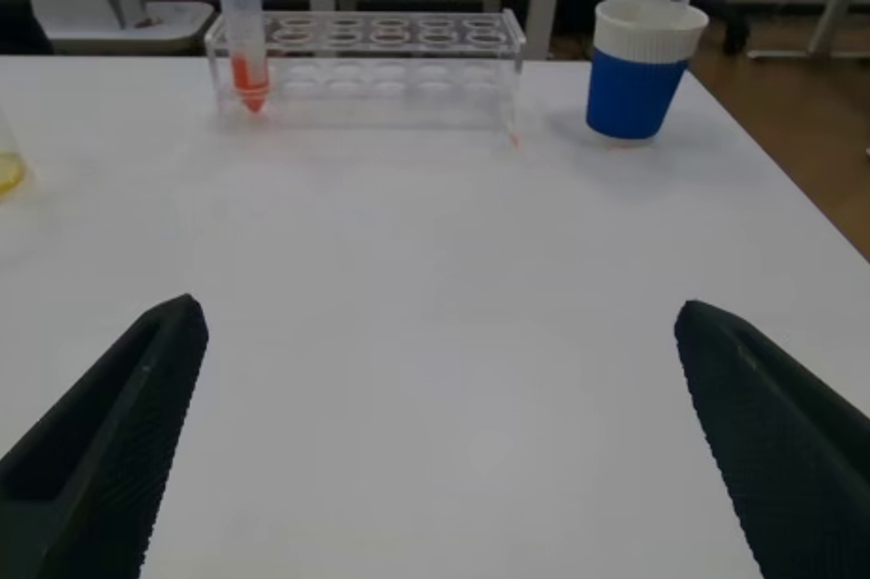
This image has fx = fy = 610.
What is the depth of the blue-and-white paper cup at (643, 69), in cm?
43.0
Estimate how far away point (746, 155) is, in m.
0.48
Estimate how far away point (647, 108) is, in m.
0.46
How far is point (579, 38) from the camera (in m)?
2.88
